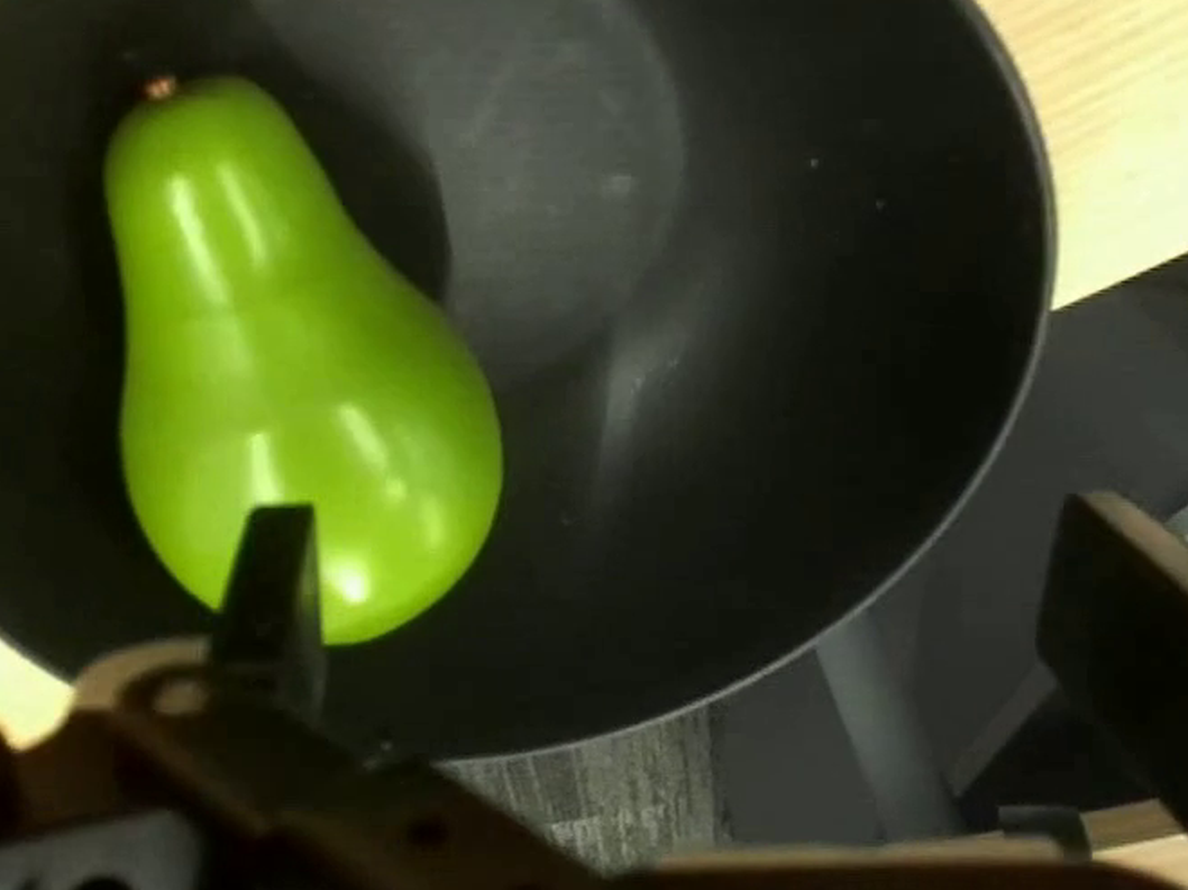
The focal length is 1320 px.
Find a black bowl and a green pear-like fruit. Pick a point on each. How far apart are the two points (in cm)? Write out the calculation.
Black bowl: pixel (642, 81), depth ≈ 22.9 cm
Green pear-like fruit: pixel (307, 384), depth ≈ 20.7 cm
Difference in the image plane ≈ 7.7 cm
Depth difference = 22.9 - 20.7 = 2.2 cm
Distance = sqrt(difference in the image plane^2 + depth difference^2) = sqrt(7.7^2 + 2.2^2) = 8.0 cm
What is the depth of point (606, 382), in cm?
26.8
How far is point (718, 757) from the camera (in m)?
1.790
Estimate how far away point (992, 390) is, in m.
0.194
